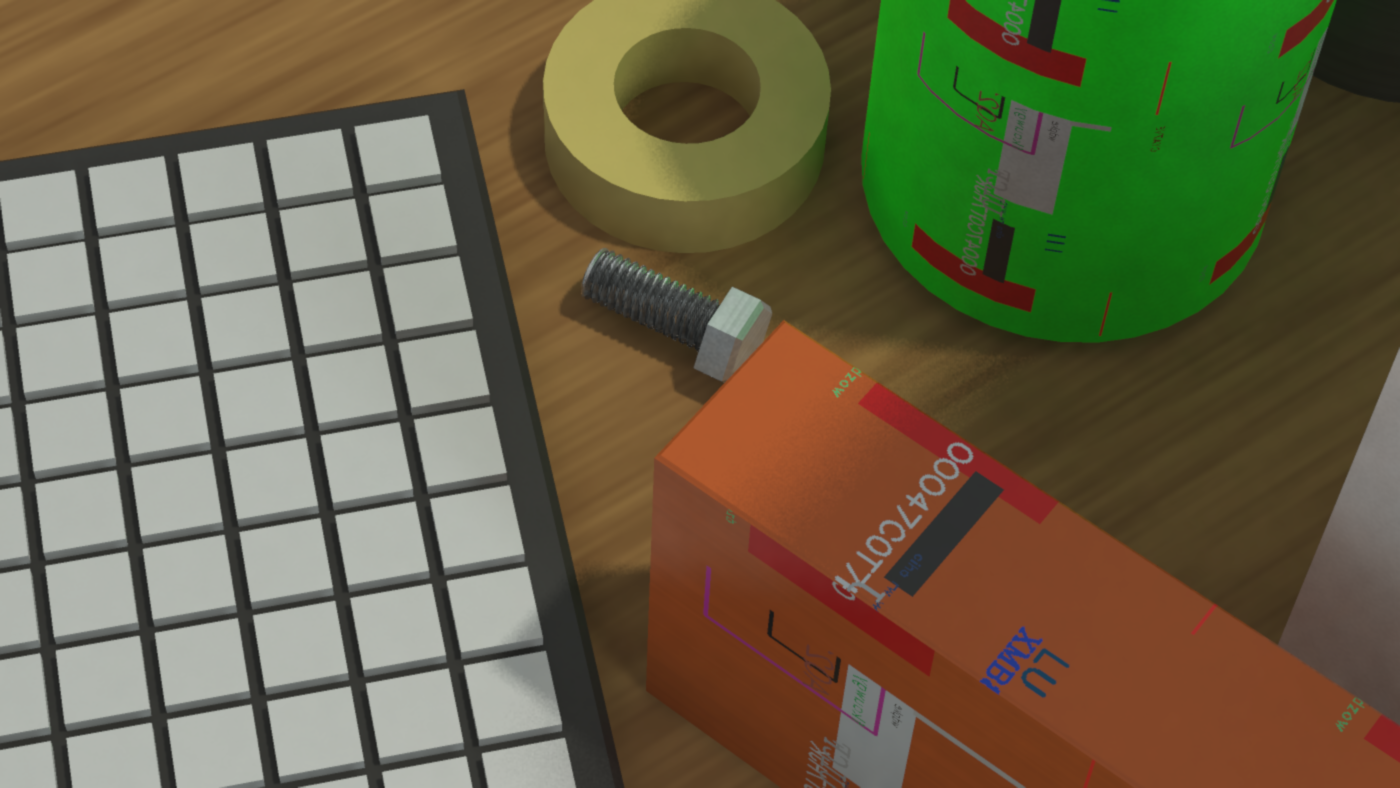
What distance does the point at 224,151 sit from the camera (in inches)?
25.42

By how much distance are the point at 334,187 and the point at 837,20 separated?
0.127 meters

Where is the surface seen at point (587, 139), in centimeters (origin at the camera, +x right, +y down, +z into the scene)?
(-2.4, -5.5, 64.8)

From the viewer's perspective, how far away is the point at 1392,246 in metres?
0.663

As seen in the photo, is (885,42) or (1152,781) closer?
(1152,781)

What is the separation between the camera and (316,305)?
0.625 m

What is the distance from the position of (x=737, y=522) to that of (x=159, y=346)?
0.513ft

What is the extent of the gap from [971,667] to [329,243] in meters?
0.196

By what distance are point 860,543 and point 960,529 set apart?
0.057ft

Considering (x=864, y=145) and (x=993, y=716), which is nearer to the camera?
(x=993, y=716)

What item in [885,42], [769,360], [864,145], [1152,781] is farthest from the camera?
[864,145]

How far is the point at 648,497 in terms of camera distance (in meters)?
0.622

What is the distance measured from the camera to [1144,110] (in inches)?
22.54

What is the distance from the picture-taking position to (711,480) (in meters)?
0.520

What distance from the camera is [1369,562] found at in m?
0.533

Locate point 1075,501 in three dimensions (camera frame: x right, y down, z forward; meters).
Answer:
(0.078, 0.022, 0.625)

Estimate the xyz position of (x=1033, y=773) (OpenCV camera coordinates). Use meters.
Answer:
(0.057, 0.064, 0.512)

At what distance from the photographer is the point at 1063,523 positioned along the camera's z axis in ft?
1.698

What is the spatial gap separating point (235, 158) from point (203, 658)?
12.0cm

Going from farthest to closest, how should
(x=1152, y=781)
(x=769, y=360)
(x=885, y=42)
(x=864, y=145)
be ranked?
(x=864, y=145)
(x=885, y=42)
(x=769, y=360)
(x=1152, y=781)

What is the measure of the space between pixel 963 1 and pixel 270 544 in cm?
17.1

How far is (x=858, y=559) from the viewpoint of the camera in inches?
20.18
